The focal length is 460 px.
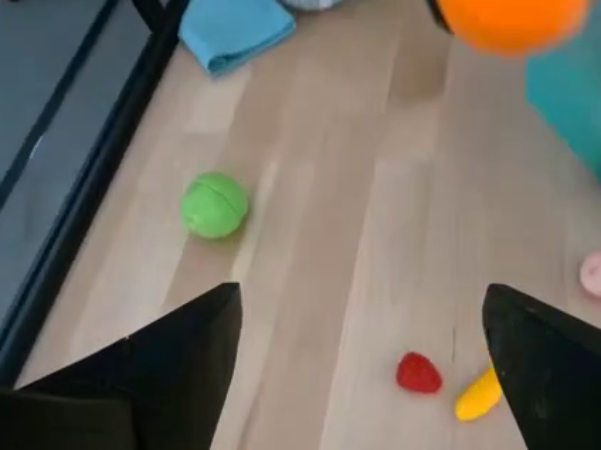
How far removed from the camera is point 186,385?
7.4cm

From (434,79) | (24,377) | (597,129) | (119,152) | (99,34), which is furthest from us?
(99,34)

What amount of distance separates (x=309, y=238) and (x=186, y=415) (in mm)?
278

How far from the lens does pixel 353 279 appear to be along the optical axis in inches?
12.78

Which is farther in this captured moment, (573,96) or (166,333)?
(573,96)

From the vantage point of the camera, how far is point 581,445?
0.071m

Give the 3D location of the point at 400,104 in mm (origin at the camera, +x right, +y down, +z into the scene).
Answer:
(86, -104, 390)

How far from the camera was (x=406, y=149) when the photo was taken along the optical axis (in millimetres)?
367

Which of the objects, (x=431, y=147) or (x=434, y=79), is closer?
(x=431, y=147)

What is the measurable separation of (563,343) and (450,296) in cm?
23.5

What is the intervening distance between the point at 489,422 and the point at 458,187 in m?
0.164

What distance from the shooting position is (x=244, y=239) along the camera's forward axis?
36.4 centimetres

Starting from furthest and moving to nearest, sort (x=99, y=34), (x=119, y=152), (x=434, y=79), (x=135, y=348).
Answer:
(x=99, y=34) → (x=119, y=152) → (x=434, y=79) → (x=135, y=348)

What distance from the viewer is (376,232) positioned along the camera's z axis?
1.110 ft

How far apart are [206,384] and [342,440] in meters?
0.220

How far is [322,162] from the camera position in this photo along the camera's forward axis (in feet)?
1.251

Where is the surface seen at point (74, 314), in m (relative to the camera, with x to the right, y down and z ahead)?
(-0.177, 0.070, 0.367)

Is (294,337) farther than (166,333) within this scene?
Yes

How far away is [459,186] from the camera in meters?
0.340

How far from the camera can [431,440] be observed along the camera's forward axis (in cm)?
26.1

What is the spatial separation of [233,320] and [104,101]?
6.233 feet

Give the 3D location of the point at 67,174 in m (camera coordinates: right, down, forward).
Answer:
(-0.818, -0.177, 1.649)
